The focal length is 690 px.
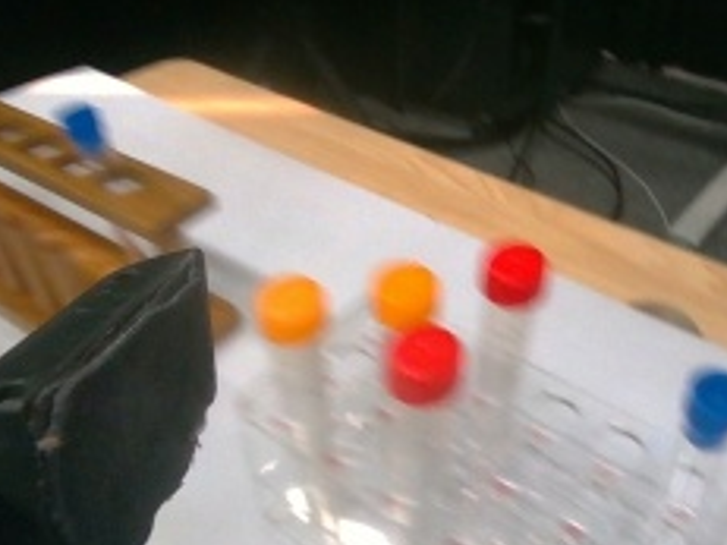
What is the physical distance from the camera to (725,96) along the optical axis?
1.914 meters

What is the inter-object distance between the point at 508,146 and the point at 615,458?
5.314 feet

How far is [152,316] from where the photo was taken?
76 mm

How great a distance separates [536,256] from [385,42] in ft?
4.928

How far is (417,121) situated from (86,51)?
0.773m

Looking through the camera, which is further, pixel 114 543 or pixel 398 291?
pixel 398 291

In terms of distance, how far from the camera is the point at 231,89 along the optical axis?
656mm

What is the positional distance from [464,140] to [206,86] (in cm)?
120.6

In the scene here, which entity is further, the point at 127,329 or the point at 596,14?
the point at 596,14

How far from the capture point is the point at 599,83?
2.013 meters

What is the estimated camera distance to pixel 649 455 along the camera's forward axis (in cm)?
21.5

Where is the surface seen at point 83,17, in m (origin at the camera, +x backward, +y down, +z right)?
(-1.314, -0.475, -0.516)

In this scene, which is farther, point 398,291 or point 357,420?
point 357,420

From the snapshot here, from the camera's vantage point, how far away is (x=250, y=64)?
1689 mm

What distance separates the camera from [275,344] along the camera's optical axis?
209mm

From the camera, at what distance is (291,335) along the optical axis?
0.672ft

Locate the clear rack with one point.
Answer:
(486, 537)

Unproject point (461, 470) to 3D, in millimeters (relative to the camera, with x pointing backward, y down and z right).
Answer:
(-218, 63, 31)
